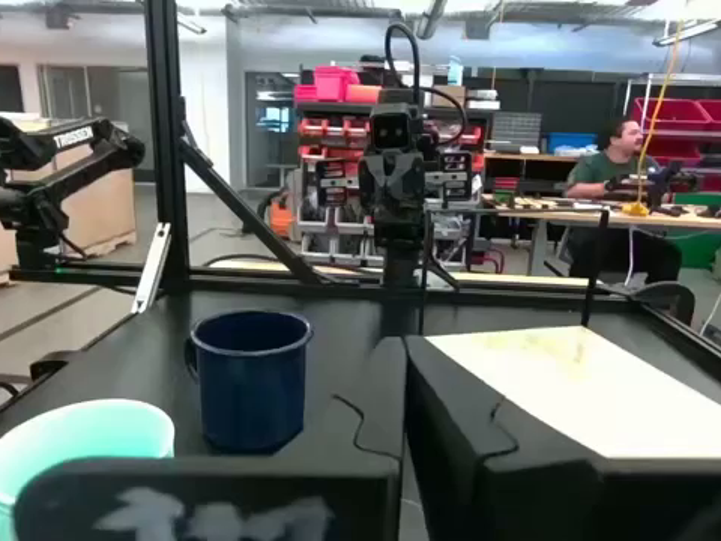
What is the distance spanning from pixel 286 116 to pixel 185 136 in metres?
4.158

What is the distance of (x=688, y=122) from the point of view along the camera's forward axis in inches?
132.32

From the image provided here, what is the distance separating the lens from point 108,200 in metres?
3.591

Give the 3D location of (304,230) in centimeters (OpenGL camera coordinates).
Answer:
(-27.2, 19.1, -234.9)

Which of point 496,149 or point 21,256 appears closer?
point 21,256

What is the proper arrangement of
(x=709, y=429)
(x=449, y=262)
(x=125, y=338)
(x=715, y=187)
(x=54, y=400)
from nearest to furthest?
(x=709, y=429), (x=54, y=400), (x=125, y=338), (x=449, y=262), (x=715, y=187)

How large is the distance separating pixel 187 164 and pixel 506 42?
425.6 centimetres

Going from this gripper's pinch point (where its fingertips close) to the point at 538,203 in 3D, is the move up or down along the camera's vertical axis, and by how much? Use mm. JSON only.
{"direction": "up", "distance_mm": 342}

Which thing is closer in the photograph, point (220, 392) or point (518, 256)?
point (220, 392)

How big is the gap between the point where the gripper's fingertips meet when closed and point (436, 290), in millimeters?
657

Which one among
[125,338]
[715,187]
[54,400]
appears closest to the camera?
[54,400]

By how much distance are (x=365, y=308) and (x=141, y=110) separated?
15.364 ft

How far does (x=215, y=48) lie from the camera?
4573 mm

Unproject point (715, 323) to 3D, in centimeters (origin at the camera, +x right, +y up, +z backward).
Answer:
(196.6, -29.5, -270.5)

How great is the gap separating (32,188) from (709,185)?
131.02 inches

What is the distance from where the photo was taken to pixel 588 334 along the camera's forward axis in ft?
1.794

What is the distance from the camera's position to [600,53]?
4217 millimetres

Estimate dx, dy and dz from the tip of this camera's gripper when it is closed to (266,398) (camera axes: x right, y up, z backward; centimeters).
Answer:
(-8.2, -8.1, -26.8)

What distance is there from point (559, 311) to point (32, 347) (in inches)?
98.80

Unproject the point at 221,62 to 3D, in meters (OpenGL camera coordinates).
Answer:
(-1.317, 1.967, -4.591)

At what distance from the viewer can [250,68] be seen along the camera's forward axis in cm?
463.2

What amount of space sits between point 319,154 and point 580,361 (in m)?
1.995

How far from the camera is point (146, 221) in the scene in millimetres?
4072

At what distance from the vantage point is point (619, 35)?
4.190m

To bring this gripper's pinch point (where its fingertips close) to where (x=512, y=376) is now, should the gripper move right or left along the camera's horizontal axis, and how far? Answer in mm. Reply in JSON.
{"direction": "right", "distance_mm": 130}

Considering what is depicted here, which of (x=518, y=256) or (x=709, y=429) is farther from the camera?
(x=518, y=256)

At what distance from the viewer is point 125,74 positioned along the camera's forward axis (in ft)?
14.890
